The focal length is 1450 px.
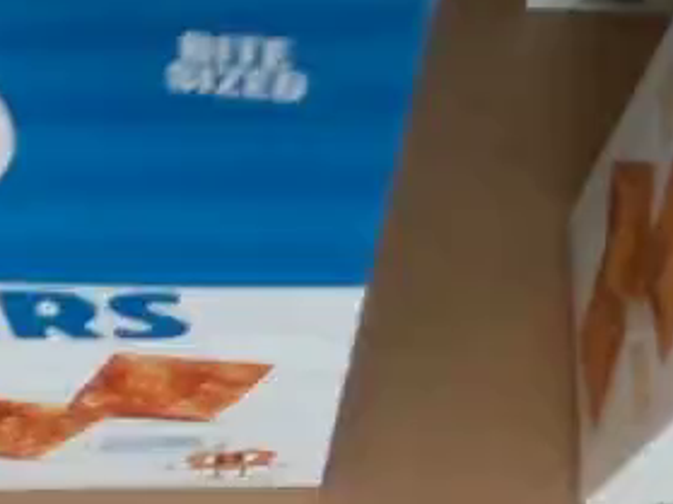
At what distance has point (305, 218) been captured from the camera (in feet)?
0.596

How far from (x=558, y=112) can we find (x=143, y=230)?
0.649 feet

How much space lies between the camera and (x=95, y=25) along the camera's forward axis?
14.2 centimetres

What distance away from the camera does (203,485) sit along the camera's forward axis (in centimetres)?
32.5

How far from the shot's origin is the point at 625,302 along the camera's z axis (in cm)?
28.7

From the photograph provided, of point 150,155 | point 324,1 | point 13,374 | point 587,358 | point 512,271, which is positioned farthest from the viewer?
point 512,271

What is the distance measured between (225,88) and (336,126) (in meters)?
0.013

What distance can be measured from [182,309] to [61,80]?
0.066m

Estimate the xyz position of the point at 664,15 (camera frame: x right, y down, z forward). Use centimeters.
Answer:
(8.4, -6.0, 37.4)

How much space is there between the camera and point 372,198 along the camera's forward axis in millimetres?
176

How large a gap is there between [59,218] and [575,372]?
0.179 m

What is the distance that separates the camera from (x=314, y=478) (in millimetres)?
322

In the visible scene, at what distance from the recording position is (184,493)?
1.072 ft

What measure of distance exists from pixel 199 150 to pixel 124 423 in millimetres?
114

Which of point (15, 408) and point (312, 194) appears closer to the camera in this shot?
point (312, 194)

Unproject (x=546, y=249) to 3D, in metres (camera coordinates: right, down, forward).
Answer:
(0.051, -0.001, 0.351)

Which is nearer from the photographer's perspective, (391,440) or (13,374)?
(13,374)

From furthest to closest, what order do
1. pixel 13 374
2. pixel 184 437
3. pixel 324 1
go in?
pixel 184 437 → pixel 13 374 → pixel 324 1

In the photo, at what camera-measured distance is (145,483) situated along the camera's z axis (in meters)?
0.320

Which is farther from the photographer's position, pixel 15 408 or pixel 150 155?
pixel 15 408

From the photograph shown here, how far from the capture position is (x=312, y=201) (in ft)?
0.580

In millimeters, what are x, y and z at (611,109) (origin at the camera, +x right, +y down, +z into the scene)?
(69, -36, 365)

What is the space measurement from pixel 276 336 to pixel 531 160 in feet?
0.495
